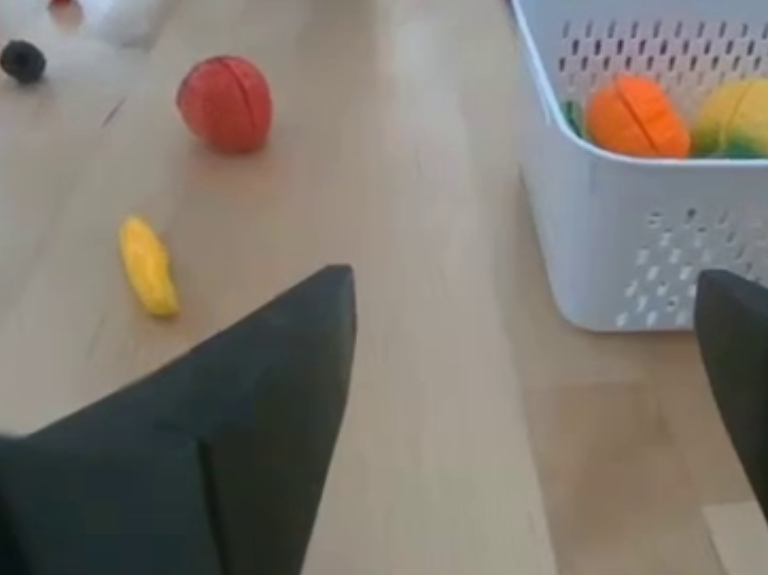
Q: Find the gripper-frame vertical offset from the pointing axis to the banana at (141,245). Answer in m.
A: 0.062 m down.
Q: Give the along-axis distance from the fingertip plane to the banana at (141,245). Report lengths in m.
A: 0.163 m.
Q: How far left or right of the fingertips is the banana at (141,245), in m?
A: 0.141 m left.
